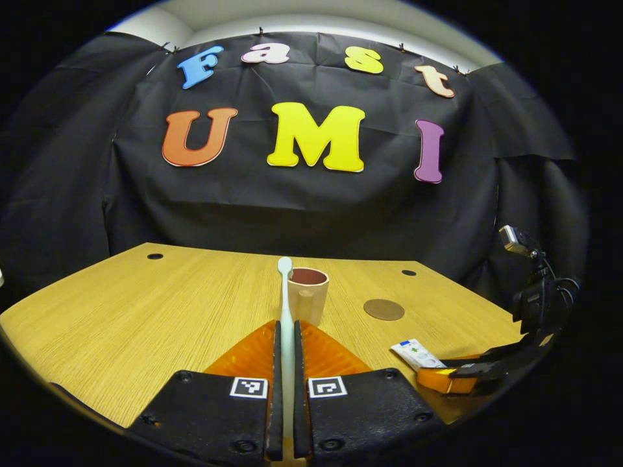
Is the point at <235, 215> nearer the camera than the wooden desktop @ <148, 311> is?
No.
Is the point at <327, 296> nearer the camera than the point at <274, 202> is?
Yes.
Point to the toothpaste, then give the depth in cm.
<418, 353>, 23 cm
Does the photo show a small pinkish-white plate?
No.
How far does the coaster lie from the point of view of this shot?
The coaster appears at a camera distance of 39 cm.
Camera distance of the point at <163, 120>?
Looking through the camera, the point at <163, 120> is about 56 cm away.
